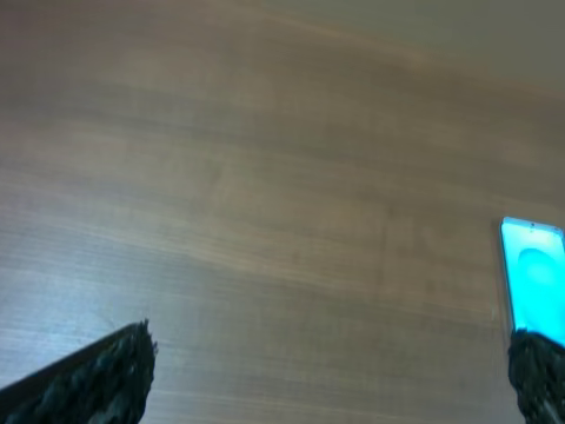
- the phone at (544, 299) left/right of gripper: Right.
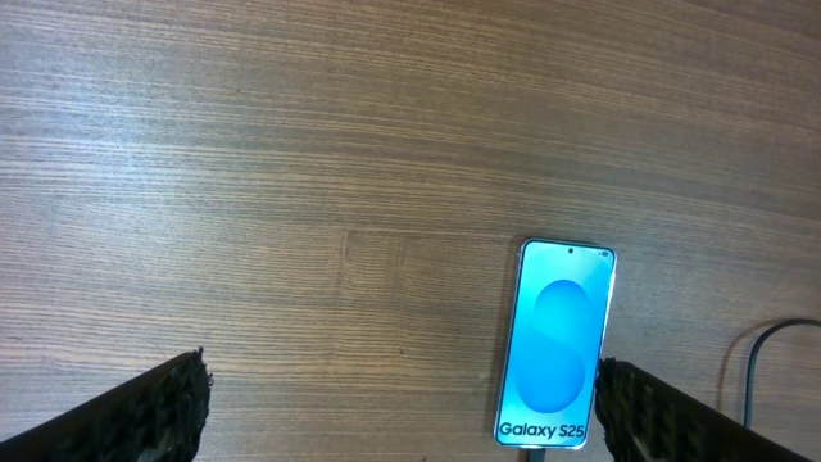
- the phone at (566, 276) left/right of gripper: Right.
